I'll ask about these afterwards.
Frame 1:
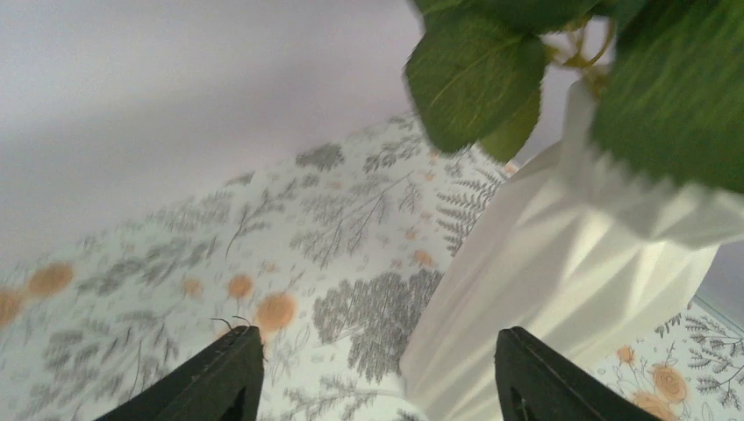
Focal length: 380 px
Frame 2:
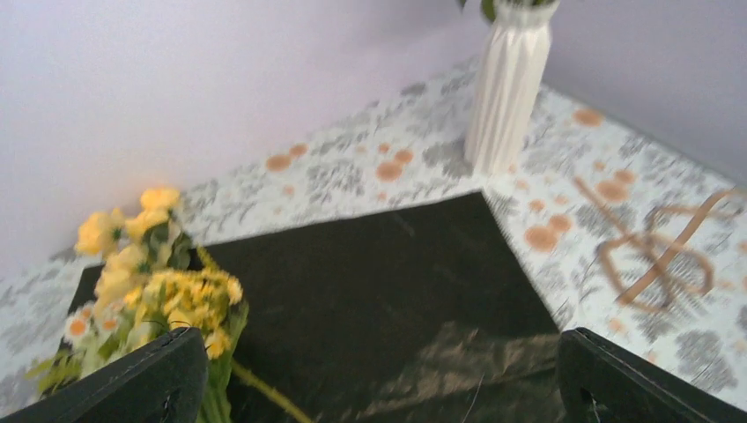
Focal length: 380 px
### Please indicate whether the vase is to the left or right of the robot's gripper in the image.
right

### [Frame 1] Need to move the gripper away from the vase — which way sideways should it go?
left

